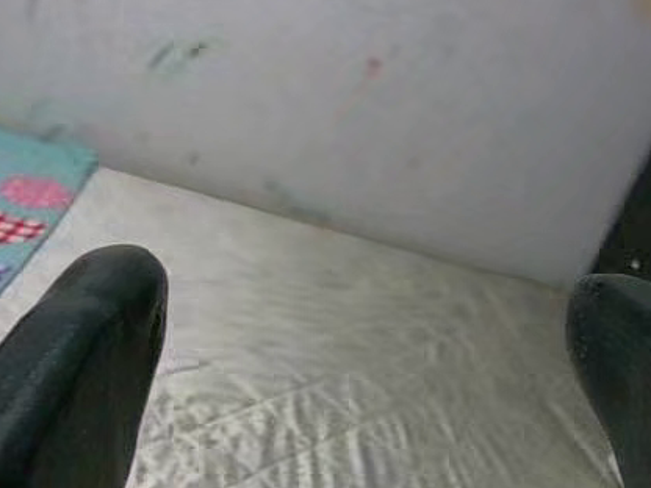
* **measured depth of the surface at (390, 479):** 767 millimetres
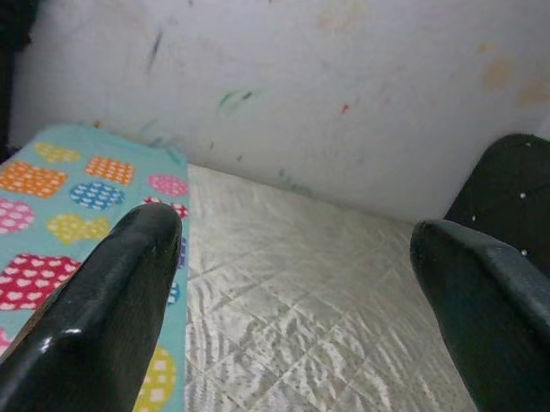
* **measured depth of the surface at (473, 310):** 74 millimetres
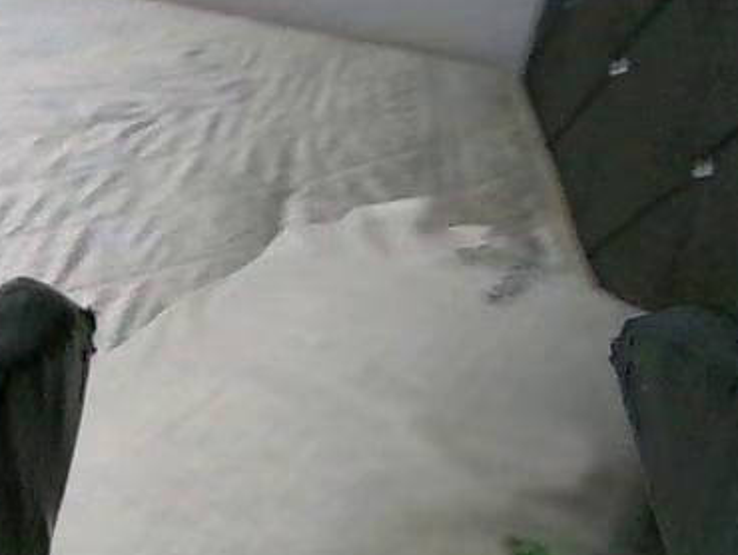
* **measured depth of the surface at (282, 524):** 338 millimetres
